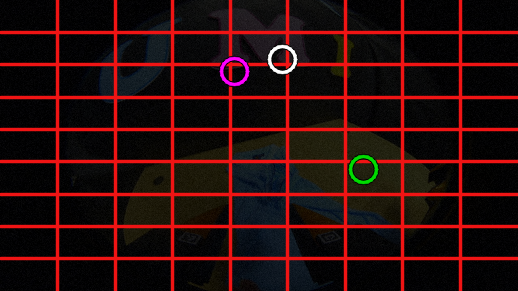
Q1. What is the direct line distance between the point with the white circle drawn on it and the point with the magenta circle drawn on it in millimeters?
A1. Around 162 mm

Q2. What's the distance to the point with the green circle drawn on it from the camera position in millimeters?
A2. Around 282 mm

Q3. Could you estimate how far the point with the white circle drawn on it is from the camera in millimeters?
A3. Around 314 mm

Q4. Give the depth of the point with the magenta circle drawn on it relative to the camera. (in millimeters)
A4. Around 309 mm

